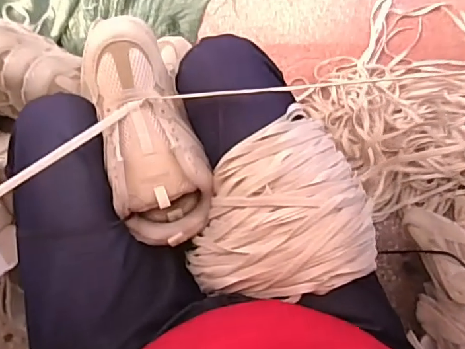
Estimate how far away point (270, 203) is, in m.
0.431
